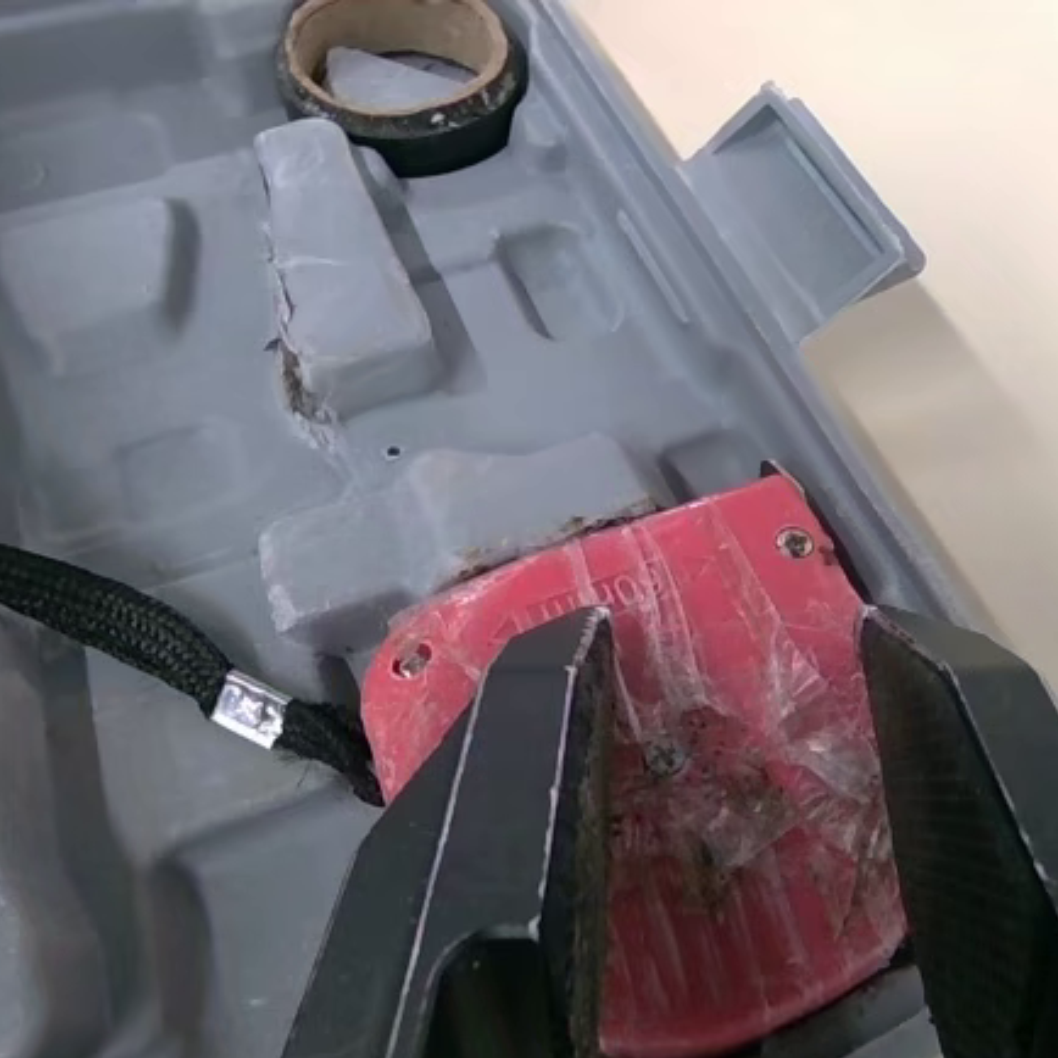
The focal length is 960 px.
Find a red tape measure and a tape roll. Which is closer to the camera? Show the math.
Red tape measure: at (708, 732), depth ≈ 9.9 cm
Tape roll: at (425, 110), depth ≈ 15.5 cm
Comparison: 9.9 < 15.5
Closer: red tape measure
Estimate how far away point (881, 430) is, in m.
0.141
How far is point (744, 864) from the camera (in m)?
0.095
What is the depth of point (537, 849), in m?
0.063
